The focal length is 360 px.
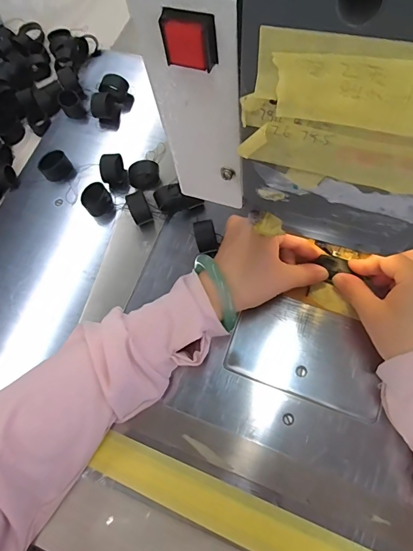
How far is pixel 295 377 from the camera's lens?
30.9 centimetres

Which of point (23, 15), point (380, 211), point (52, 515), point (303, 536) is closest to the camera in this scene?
point (380, 211)

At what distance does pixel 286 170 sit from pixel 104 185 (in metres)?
0.266

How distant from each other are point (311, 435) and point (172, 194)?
9.89 inches

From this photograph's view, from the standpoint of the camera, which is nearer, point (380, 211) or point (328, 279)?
point (380, 211)

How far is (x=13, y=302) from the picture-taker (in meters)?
0.358

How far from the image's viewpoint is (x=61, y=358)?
0.268 metres

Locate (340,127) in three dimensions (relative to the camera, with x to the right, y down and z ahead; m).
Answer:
(0.052, -0.057, 0.139)

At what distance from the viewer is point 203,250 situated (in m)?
0.343

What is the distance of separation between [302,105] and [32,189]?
1.190 ft

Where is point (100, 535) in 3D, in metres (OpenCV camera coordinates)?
(-0.082, 0.201, 0.279)

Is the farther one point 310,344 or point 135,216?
point 135,216

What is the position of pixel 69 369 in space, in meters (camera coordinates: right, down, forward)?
(-0.100, 0.069, 0.263)

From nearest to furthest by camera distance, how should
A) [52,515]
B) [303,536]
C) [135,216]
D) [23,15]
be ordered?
[303,536] < [52,515] < [135,216] < [23,15]

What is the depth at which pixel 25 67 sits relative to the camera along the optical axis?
1.561 feet

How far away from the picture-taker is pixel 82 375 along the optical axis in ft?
0.861

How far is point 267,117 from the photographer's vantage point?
14.7 centimetres

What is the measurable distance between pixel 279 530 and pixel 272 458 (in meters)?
0.048

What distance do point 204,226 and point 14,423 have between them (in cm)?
21.9

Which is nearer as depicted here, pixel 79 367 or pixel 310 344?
pixel 79 367

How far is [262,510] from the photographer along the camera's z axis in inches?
10.73

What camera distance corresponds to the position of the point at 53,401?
25.5cm

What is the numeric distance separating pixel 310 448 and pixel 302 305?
0.382 feet
